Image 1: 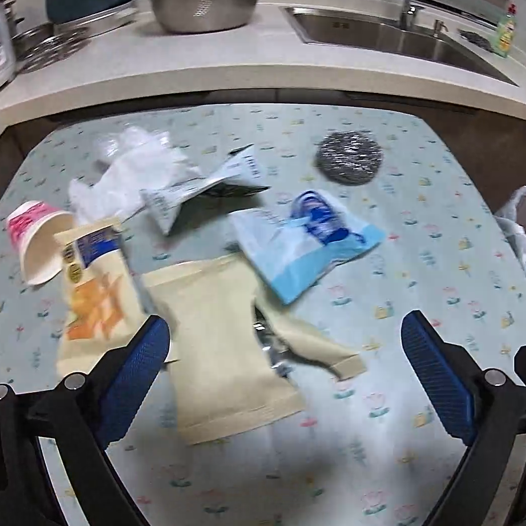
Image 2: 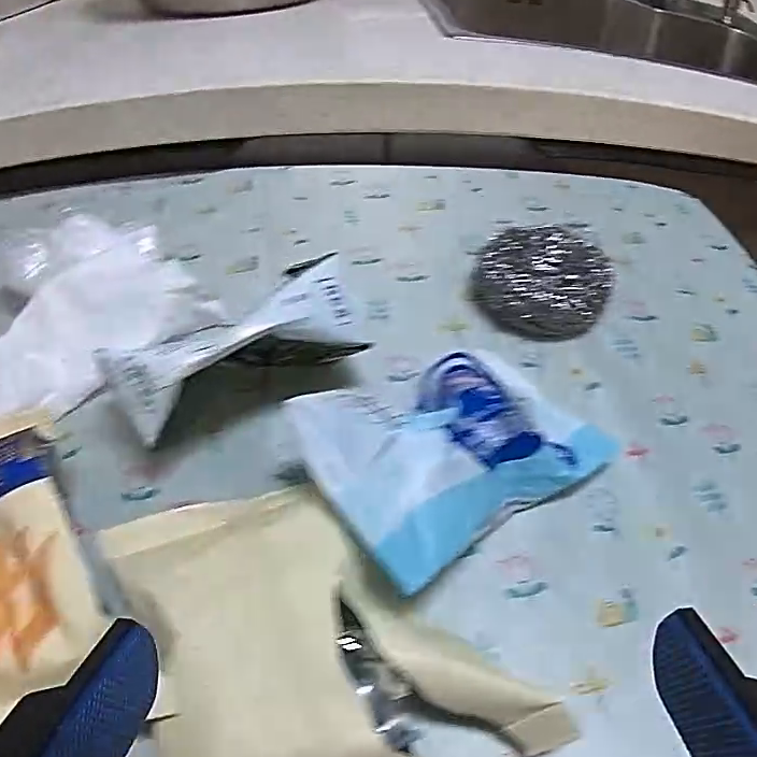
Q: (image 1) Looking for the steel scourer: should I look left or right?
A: right
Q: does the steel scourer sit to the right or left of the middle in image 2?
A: right
